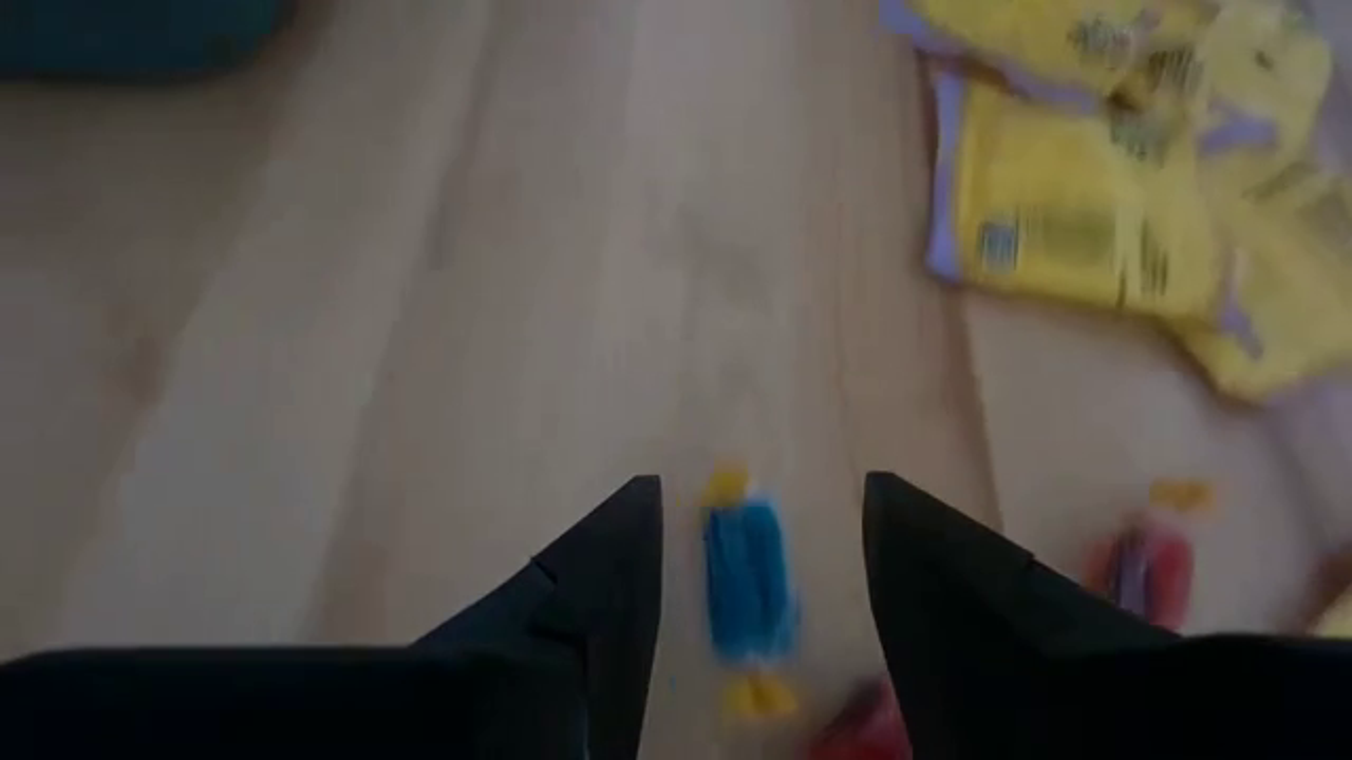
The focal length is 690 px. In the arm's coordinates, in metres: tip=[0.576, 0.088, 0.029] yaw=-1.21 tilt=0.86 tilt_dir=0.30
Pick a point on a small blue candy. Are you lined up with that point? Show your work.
Small blue candy: pixel (744, 581)
Going straight down, the gripper lands at: (727, 543)
Gap right in the picture ≈ 0.003 m
Gap up in the picture ≈ -0.007 m
Picture right, in the arm's axes = (cos(yaw), sin(yaw)) = (cos(-1.21), sin(-1.21)) = (0.353, -0.936)
Picture up, in the arm's axes = (-sin(yaw), cos(yaw)) = (0.936, 0.353)
Move = gap right × picture right + gap up × picture up = 0.003 × (0.353, -0.936) + (-0.007) × (0.936, 0.353) = (-0.005, -0.005) m
Goal = tip + move = (0.576, 0.088) + (-0.005, -0.005) = (0.571, 0.083) m
Length of the move = √((-0.005)² + (-0.005)²) = 0.007 m
Lined up (within 0.02 m)? 0.007 < 0.02, so yes
